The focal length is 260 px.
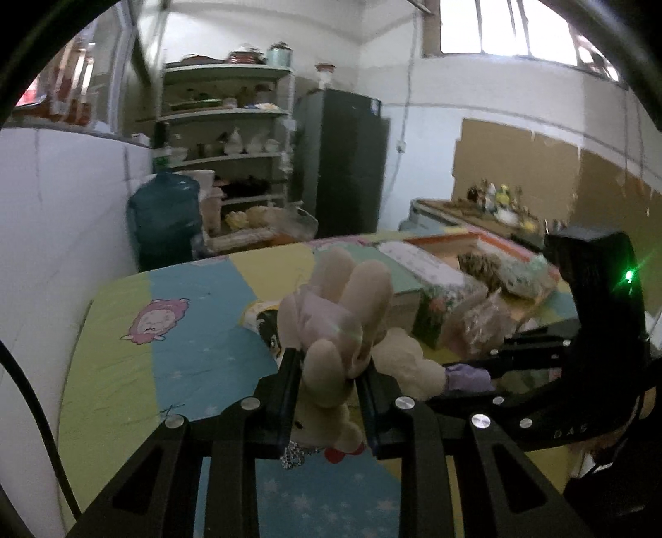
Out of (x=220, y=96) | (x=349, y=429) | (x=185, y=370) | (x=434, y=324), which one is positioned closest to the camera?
(x=349, y=429)

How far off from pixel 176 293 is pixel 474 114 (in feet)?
6.52

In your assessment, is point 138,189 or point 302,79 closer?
point 138,189

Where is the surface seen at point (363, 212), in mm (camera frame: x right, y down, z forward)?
(318, -700, 2221)

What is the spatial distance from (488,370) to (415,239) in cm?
29.1

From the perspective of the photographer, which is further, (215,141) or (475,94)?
(215,141)

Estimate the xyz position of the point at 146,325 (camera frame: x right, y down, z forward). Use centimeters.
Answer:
(-19.9, 4.0, 22.3)

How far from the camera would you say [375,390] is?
0.279 ft

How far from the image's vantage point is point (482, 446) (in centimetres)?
5.2

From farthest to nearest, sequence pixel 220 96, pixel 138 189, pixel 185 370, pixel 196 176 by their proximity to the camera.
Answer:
1. pixel 220 96
2. pixel 196 176
3. pixel 138 189
4. pixel 185 370

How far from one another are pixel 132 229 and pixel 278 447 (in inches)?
34.70

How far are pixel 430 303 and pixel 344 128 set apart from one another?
1.92m

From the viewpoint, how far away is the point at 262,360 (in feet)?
0.68

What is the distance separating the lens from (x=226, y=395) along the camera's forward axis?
171 millimetres

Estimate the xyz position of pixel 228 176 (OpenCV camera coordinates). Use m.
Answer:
(-0.818, -0.919, 1.802)

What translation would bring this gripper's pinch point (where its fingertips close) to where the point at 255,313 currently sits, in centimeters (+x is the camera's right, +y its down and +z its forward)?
(-6.6, -1.3, 9.2)

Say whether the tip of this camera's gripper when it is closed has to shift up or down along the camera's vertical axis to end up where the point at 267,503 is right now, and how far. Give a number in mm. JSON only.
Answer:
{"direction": "down", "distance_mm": 91}

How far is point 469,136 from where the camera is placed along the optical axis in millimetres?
1340

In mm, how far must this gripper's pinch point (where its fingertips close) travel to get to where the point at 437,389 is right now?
79

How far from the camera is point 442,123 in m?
1.50

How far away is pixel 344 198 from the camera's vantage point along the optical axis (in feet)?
6.64

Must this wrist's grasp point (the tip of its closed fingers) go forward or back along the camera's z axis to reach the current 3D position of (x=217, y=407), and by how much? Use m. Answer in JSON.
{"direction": "forward", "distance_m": 0.030}

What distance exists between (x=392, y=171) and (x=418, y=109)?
646mm

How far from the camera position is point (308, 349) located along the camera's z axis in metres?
0.10

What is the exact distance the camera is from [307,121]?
1722mm

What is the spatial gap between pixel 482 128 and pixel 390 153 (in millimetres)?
926

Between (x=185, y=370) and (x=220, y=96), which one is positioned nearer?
(x=185, y=370)
